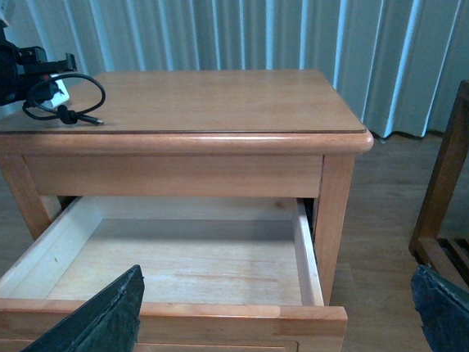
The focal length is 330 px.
To aim the arm at the drawer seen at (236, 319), jog it 0.6 in left and 6.1 in down.
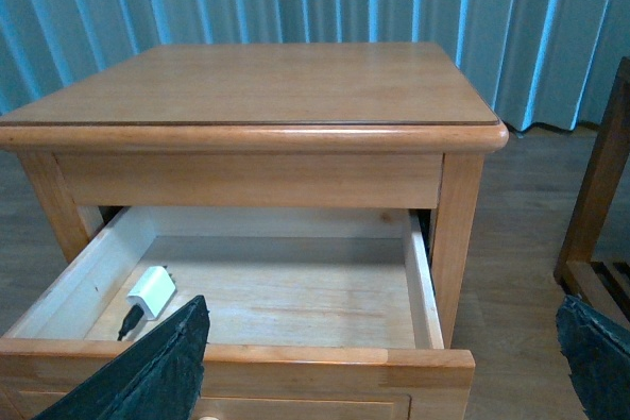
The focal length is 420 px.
To aim the arm at the drawer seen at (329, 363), jog it 0.6 in left and 6.0 in down.
